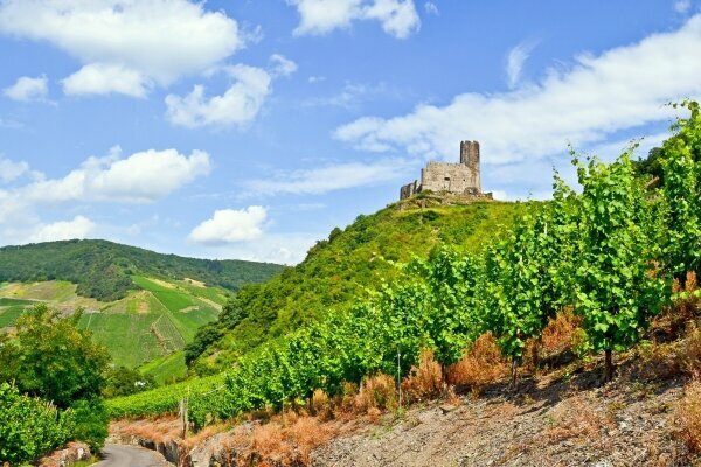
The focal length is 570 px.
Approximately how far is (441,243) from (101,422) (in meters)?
46.8

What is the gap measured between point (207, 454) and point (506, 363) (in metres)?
19.9

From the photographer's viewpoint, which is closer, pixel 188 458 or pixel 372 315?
pixel 372 315

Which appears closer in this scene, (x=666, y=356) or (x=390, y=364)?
(x=666, y=356)

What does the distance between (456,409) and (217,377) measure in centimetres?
5853

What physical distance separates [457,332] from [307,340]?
14.4 metres

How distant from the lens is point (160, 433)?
60219 millimetres

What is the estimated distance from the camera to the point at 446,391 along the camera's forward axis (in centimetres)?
1961

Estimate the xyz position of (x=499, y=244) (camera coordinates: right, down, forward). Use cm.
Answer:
(530, 39, 2042)

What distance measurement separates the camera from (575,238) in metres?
20.0

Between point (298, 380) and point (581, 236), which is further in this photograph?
point (298, 380)

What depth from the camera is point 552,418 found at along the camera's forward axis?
480 inches

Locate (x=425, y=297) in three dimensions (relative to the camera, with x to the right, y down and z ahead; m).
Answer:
(3.17, 2.68, 24.19)

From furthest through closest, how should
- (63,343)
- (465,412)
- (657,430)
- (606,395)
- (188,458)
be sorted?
(63,343)
(188,458)
(465,412)
(606,395)
(657,430)

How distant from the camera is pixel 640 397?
11.5m

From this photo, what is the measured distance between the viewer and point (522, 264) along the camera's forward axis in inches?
685

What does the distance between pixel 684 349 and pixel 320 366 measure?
20.0 meters

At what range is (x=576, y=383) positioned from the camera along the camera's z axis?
1448cm

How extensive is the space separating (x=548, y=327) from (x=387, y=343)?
699cm

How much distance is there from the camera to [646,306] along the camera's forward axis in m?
13.5

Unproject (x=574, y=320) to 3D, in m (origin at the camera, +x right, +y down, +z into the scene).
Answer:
(8.01, 3.12, 20.58)

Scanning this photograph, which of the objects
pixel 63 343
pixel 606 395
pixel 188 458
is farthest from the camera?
pixel 63 343

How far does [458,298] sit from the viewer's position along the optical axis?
830 inches
